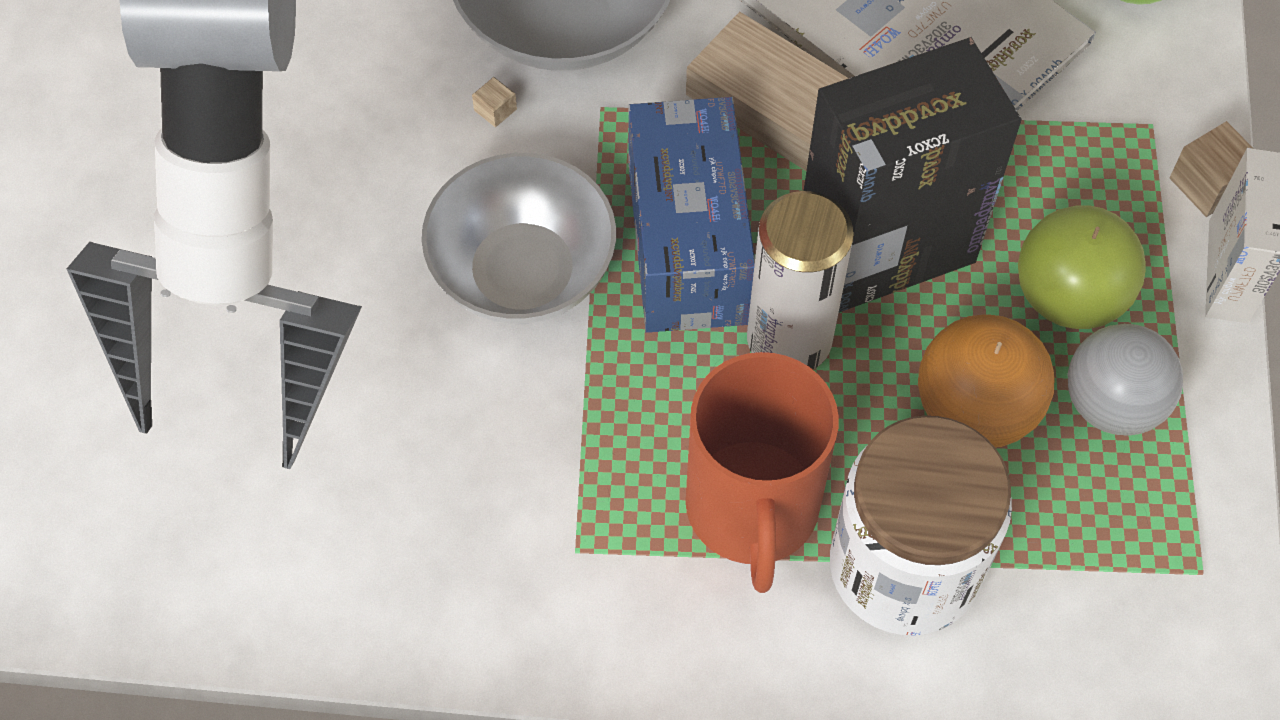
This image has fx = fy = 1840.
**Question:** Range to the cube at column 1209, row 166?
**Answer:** About 1165 millimetres.

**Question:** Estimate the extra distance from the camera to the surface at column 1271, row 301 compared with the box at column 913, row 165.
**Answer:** About 830 millimetres.

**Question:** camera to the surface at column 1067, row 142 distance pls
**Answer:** It's roughly 1214 millimetres from the lens.

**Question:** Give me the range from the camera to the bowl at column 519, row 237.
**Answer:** I'd say 1174 millimetres.

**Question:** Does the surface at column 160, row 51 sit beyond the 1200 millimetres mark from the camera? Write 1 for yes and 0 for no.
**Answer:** 0

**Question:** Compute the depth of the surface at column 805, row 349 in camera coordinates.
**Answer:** Estimated at 1100 millimetres.

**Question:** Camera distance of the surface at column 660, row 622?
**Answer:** Estimated at 1061 millimetres.

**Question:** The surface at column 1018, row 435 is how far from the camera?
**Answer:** Somewhere near 1073 millimetres.

